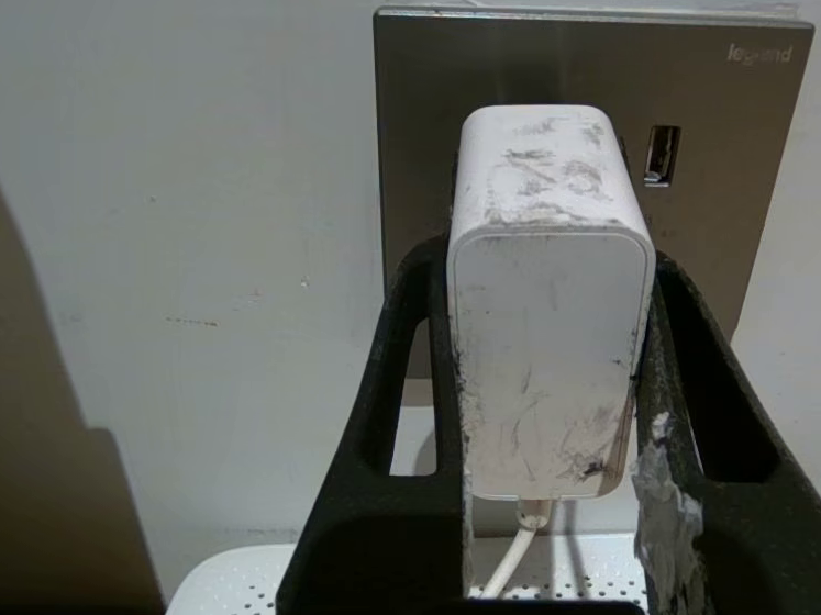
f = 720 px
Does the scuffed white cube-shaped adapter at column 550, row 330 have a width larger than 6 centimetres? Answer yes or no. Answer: no
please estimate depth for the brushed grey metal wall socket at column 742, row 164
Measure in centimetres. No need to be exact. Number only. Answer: 16
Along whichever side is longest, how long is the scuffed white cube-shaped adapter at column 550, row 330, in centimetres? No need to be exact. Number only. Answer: 7
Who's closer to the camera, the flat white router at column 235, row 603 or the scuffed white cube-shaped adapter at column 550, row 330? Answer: scuffed white cube-shaped adapter
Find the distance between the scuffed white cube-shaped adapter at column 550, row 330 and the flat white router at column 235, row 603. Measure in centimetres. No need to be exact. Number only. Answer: 14
